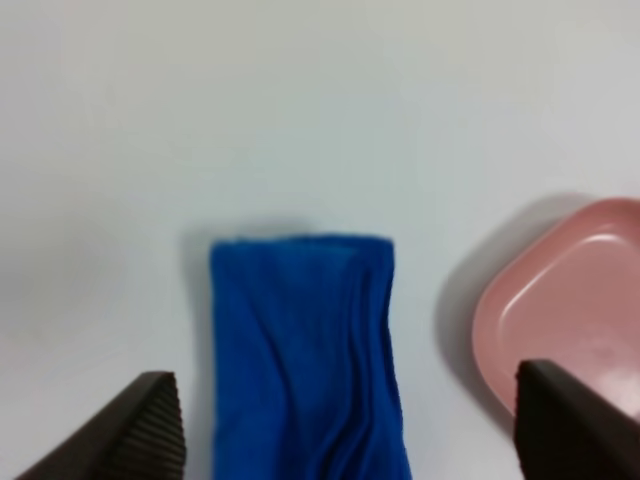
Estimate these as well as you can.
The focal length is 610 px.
the blue cloth seen at (305, 350) distance from the pink plate seen at (574, 300) (inches): 5.9
distance the spot at (465, 52) to the spot at (511, 54) (inches): 1.1
the blue cloth seen at (305, 350) camera depth (inches): 12.4
real distance the spot at (350, 72) to the spot at (341, 442) (inches): 7.8
lens-to-pink plate seen at (574, 300) distance (inches): 13.2
